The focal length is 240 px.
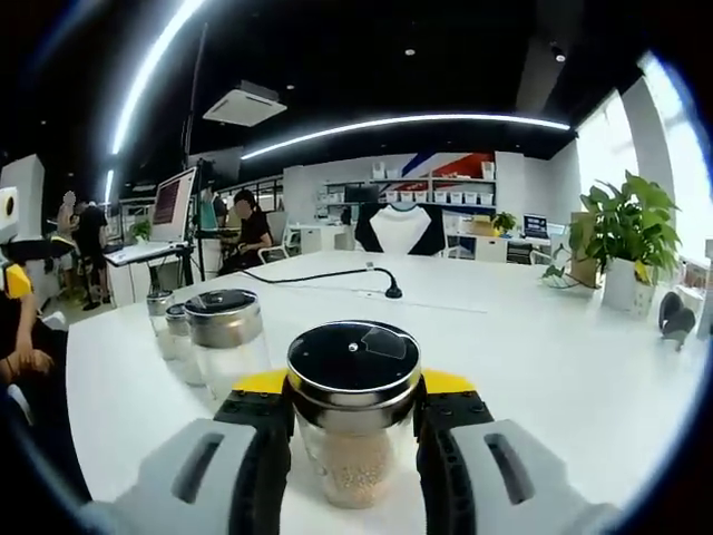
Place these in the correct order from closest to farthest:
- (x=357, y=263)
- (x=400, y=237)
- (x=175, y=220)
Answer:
(x=175, y=220) < (x=357, y=263) < (x=400, y=237)

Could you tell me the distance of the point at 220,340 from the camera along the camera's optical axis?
118 mm

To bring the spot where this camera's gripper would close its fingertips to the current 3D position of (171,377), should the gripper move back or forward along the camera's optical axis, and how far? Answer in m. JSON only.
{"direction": "forward", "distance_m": 0.069}

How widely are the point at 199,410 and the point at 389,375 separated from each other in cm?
21.2

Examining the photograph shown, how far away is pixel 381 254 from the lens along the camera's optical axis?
1.081m

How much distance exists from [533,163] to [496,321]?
5291mm

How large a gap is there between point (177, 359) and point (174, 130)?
2.280ft

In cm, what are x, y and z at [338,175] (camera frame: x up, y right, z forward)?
(232.5, -39.2, 568.9)

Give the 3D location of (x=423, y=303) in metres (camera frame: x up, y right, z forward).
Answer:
(-0.077, 0.144, 0.461)

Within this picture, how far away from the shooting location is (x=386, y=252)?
1176mm

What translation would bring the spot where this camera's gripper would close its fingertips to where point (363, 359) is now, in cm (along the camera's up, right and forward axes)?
(1.9, -0.7, -4.0)

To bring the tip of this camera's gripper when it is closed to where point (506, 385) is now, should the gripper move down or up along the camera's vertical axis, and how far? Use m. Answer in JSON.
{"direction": "down", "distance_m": 0.079}

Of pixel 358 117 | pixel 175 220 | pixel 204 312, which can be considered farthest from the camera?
pixel 358 117

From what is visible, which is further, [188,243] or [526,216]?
[526,216]

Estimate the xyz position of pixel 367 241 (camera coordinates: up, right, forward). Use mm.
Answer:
(131, 72, 1227)

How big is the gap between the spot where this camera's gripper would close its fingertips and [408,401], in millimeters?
52

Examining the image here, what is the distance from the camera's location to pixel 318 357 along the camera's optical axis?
89 millimetres

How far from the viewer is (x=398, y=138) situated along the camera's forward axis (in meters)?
4.971

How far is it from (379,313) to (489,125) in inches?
197.26

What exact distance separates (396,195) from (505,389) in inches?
210.37

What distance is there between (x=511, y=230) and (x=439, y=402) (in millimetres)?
3318

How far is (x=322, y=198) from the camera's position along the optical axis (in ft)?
19.076

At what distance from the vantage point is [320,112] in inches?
133.66

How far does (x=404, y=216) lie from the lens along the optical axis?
1186 millimetres

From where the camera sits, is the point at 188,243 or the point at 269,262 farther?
the point at 269,262

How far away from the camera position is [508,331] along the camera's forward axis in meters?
0.316

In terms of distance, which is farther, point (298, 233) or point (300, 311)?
point (298, 233)
